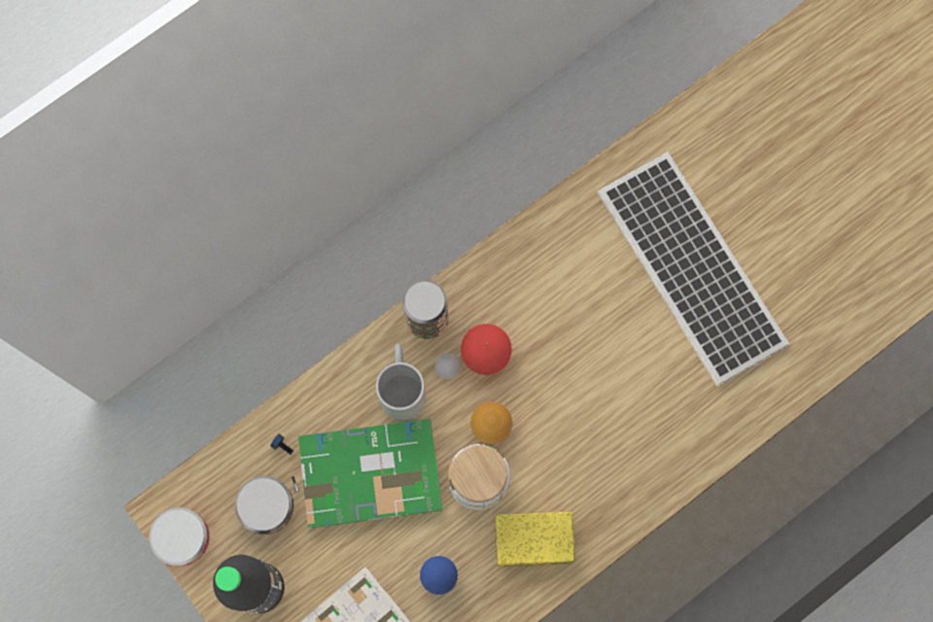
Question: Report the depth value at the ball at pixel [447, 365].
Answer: around 2.25 m

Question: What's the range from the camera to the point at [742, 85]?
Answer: around 2.39 m

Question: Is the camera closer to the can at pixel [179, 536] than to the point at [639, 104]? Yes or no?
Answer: yes

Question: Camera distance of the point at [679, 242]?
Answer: around 2.32 m

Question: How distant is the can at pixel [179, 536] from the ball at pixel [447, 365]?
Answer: around 0.47 m

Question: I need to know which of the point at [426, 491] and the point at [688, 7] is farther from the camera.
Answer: the point at [688, 7]

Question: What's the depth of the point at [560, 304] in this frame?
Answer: around 2.31 m

